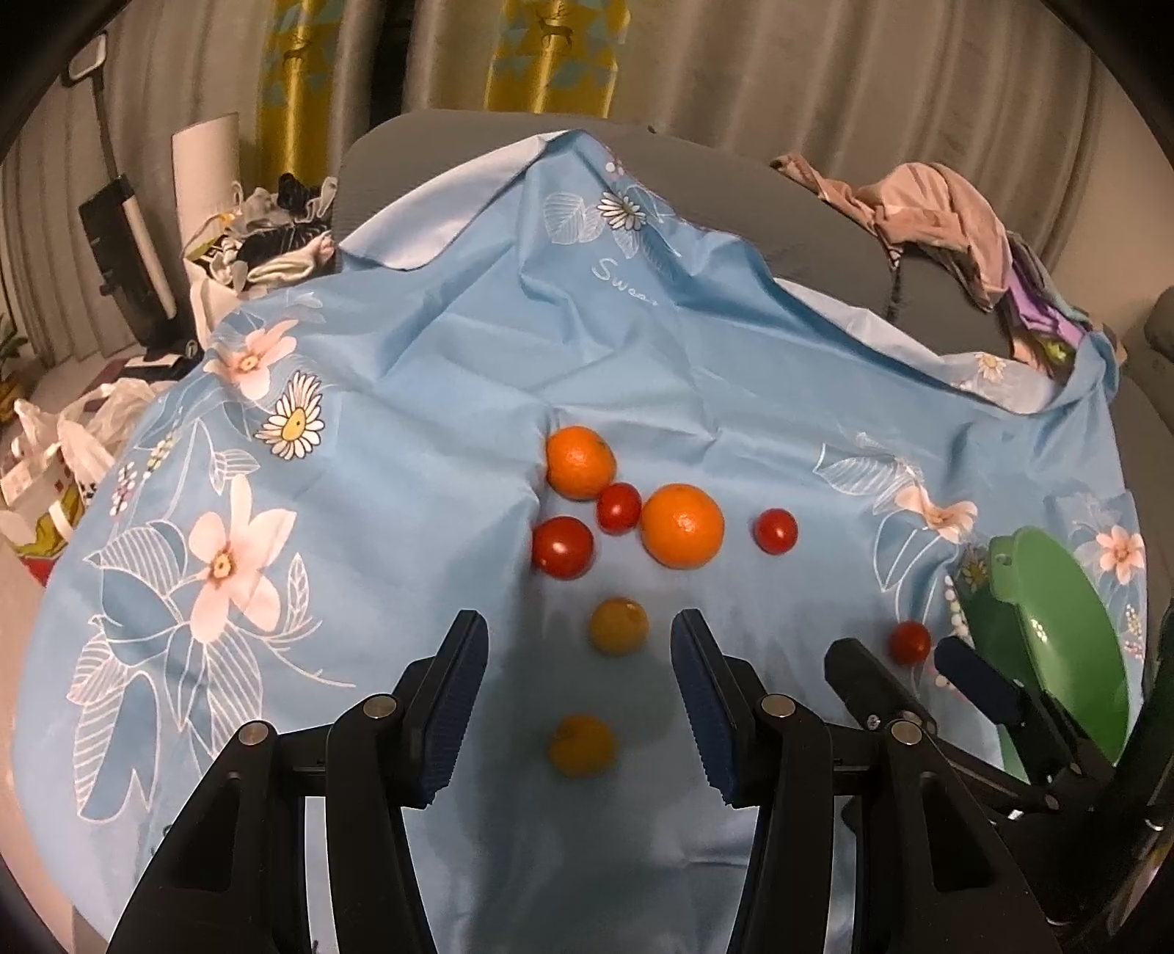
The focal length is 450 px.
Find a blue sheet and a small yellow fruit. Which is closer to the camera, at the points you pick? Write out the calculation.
Blue sheet: pixel (412, 456), depth ≈ 23.1 cm
Small yellow fruit: pixel (619, 624), depth ≈ 19.3 cm
Depths: 19.3 < 23.1
Closer to the camera: small yellow fruit
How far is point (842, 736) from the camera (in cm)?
6.9
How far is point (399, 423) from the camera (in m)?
0.24
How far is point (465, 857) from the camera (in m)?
0.13
